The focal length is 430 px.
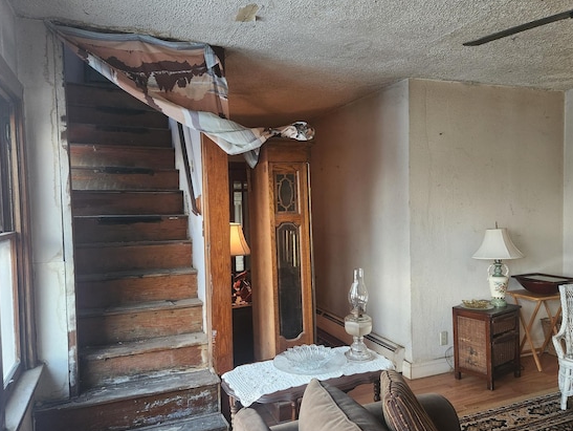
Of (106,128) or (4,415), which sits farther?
(106,128)

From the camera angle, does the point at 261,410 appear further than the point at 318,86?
No

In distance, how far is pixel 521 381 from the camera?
344cm

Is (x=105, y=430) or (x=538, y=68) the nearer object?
(x=105, y=430)

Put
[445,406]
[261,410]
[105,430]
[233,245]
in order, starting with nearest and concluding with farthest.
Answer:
[445,406], [105,430], [261,410], [233,245]

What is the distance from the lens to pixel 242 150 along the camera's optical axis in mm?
2630

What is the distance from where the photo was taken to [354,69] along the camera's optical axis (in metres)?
3.33

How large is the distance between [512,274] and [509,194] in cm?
74

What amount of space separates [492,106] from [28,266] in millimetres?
3793

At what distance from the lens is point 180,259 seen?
338cm

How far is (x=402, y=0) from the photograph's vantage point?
218 centimetres

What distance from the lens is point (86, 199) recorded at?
344 cm

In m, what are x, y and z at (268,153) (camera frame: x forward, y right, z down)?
(2.89, -0.12, -0.41)

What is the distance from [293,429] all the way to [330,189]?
3.57 m

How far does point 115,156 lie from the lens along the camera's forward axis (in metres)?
3.76

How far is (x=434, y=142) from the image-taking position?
3.64m

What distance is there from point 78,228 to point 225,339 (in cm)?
149

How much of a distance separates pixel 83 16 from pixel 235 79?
4.64ft

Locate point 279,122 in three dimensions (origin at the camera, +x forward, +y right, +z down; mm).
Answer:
(5333, -88, -1149)

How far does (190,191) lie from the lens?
11.1 feet

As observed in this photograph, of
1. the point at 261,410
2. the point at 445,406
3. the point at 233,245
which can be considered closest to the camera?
the point at 445,406

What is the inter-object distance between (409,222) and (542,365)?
1808mm

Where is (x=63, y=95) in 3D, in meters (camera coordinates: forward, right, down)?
(2.45, -1.25, -0.67)
